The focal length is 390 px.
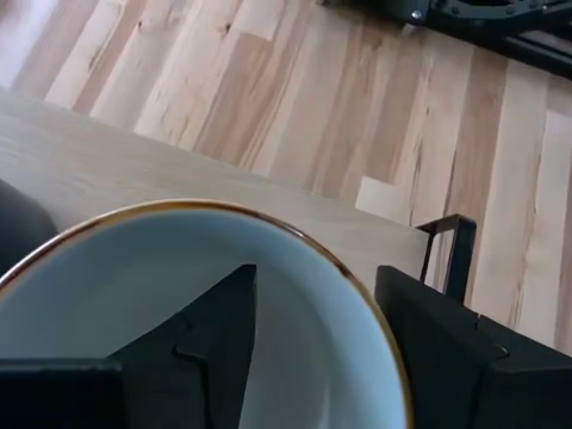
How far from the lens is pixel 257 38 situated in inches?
15.85

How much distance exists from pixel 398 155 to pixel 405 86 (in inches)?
3.25

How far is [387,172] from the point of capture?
1.268 ft

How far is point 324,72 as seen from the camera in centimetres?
40.4

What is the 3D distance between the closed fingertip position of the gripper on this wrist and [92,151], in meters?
0.15

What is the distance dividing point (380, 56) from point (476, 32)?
0.376 ft

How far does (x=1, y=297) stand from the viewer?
70mm

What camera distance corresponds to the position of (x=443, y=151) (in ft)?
1.32

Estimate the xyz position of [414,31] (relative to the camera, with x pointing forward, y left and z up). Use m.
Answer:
(0.435, -0.145, 0.207)

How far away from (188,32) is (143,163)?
24.7 cm

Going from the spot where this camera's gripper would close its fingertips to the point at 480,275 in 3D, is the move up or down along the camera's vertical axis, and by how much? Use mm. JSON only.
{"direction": "down", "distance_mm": 40}

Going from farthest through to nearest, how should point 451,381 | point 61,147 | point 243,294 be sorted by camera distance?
point 61,147 > point 243,294 > point 451,381

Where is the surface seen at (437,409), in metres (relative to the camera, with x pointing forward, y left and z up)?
(0.072, -0.029, -0.037)

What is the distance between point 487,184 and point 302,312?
0.37 meters

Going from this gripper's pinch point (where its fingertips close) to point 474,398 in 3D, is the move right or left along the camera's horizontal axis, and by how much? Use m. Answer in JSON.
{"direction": "right", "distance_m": 0.019}

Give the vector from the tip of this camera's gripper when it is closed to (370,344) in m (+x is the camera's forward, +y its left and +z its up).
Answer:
(-0.023, -0.008, -0.009)

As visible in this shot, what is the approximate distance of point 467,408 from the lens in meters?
0.06

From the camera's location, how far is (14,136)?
0.653ft

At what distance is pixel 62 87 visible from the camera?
14.28 inches

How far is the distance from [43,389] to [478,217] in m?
0.41

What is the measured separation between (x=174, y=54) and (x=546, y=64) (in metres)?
0.42

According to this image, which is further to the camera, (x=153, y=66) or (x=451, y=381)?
(x=153, y=66)

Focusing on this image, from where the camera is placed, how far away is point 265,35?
1.328ft

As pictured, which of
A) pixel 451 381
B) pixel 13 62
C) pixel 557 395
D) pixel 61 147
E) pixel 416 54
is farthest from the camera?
pixel 416 54

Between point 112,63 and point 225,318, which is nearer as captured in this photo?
point 225,318

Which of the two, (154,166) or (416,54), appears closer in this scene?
(154,166)

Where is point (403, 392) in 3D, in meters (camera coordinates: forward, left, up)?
(0.079, -0.024, -0.037)
